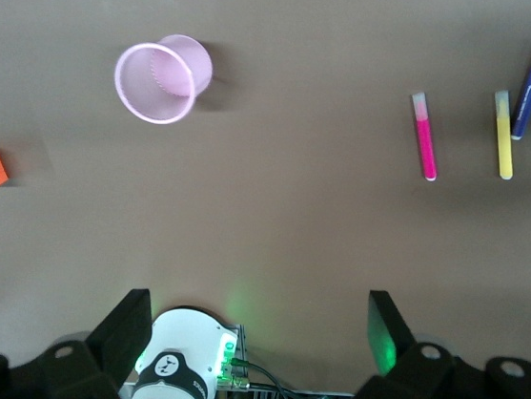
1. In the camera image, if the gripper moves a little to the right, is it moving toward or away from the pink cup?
away from
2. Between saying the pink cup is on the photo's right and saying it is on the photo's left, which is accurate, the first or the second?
the second
